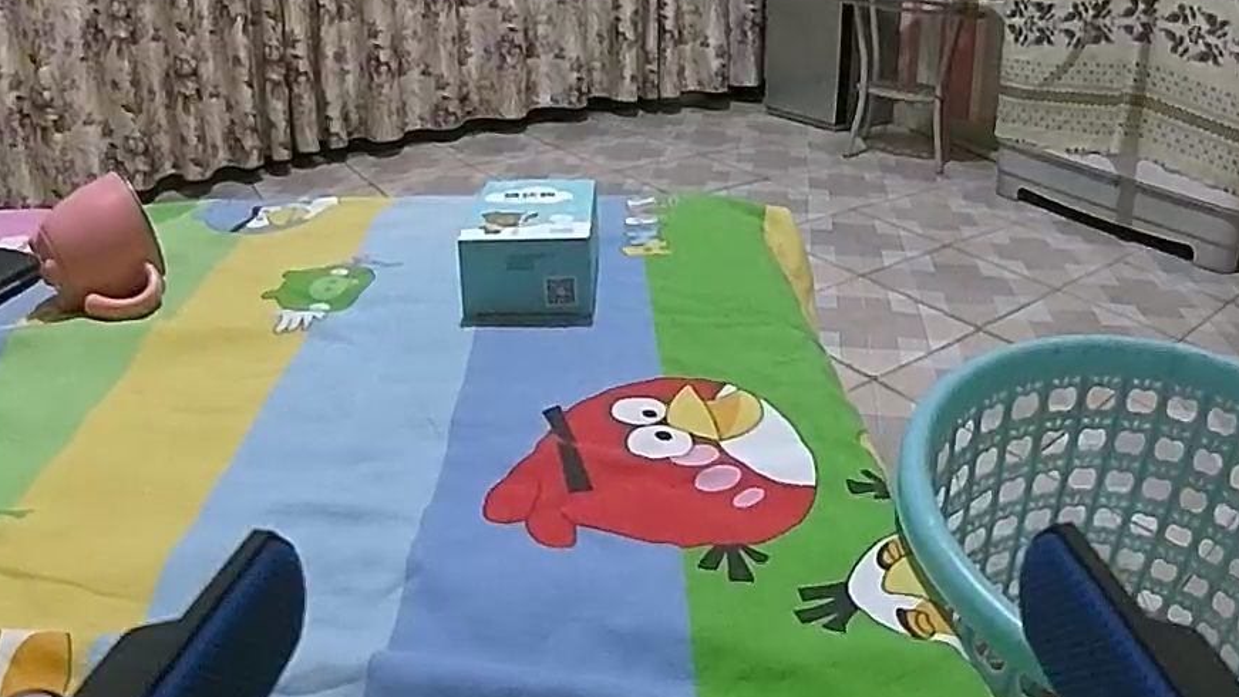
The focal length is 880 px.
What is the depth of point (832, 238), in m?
1.951
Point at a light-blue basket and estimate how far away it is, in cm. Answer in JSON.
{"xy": [1235, 499], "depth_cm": 37.0}
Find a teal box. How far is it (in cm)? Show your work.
Pixel: (531, 243)
Edge pixels: (458, 251), (596, 251)
Apparent size = 596 - 458 = 138 px
Physical size ≈ 7.3 cm
Distance = focal length * physical size / apparent size = 880 * 7.3 / 138 = 46.6 cm
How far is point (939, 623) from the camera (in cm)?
25.6
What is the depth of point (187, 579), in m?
0.265
